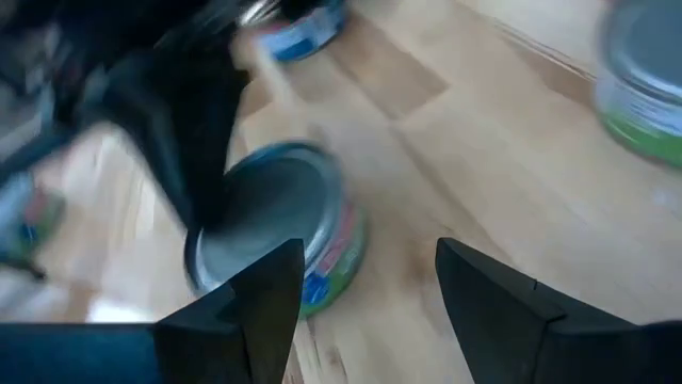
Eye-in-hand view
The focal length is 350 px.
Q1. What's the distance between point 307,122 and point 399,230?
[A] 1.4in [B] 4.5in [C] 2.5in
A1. B

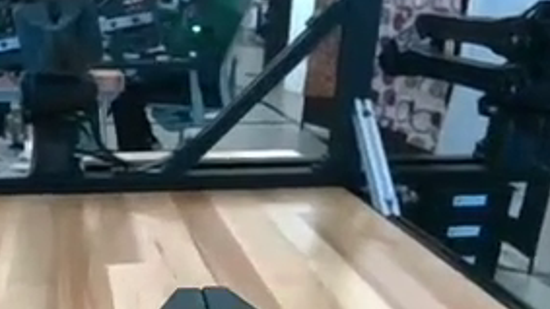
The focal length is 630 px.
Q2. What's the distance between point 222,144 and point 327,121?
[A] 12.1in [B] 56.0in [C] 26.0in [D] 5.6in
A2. D

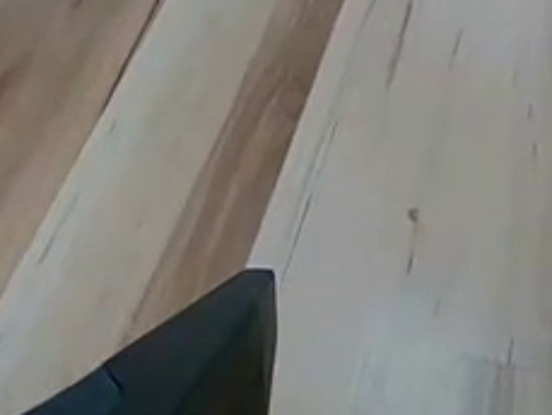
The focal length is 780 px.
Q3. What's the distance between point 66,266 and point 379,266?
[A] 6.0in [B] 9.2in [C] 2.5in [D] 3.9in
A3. C

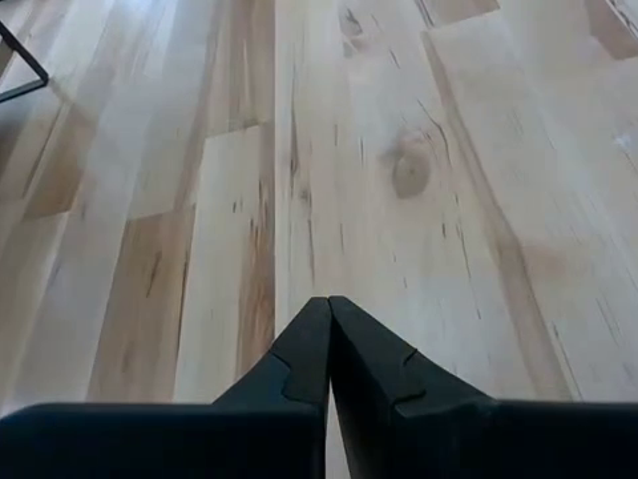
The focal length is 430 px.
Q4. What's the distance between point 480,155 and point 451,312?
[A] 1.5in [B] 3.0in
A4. B

